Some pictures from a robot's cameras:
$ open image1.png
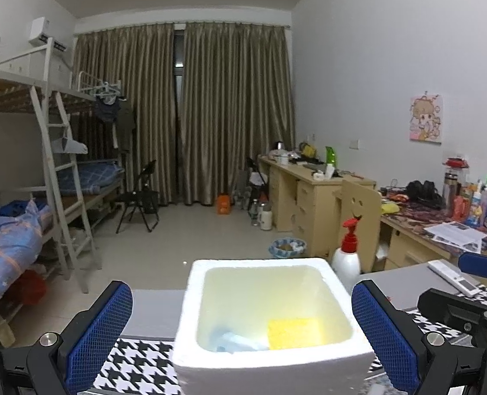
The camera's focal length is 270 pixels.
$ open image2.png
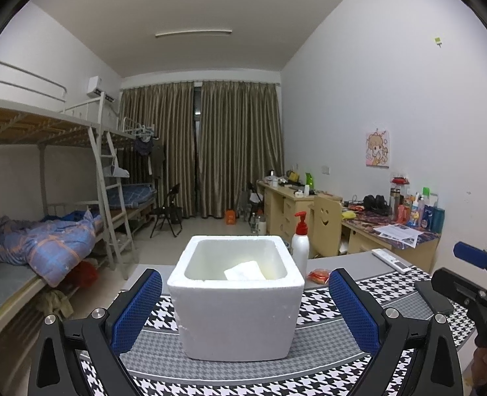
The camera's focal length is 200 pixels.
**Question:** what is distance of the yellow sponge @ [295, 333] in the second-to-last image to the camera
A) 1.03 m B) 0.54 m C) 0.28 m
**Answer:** C)

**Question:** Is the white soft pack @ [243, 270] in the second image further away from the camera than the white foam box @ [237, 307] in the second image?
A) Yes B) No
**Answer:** A)

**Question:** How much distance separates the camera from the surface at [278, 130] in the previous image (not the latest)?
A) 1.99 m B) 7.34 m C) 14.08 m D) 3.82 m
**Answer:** D)

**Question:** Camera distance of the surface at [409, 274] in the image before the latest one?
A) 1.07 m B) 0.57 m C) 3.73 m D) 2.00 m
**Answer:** B)

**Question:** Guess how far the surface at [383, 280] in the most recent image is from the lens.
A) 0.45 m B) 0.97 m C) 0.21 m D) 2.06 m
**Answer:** A)

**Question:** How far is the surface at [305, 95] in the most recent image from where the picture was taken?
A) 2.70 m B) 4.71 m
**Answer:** A)

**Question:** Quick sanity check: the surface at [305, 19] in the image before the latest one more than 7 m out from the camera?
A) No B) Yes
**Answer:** A)

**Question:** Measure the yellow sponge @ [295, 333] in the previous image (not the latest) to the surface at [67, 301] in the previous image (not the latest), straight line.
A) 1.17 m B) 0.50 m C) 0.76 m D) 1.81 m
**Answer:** D)

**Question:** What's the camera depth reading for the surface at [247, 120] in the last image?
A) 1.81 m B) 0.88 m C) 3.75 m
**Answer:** C)

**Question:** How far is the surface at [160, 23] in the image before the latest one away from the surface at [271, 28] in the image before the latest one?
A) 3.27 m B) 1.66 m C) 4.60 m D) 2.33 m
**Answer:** B)

